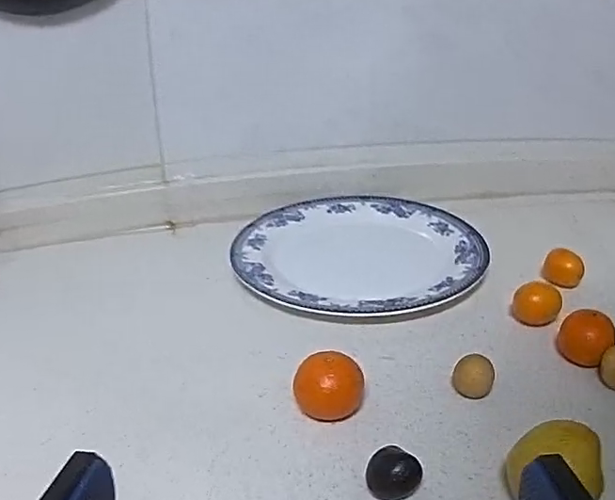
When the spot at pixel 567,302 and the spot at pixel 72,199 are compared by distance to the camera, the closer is the spot at pixel 567,302.
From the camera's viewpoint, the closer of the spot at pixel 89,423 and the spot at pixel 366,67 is the spot at pixel 89,423.
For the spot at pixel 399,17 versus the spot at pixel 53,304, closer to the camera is the spot at pixel 53,304.
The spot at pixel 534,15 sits 558 millimeters from the camera.
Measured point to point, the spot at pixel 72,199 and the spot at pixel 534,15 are 521 millimeters apart.
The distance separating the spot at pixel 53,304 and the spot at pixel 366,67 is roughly 369 millimeters.
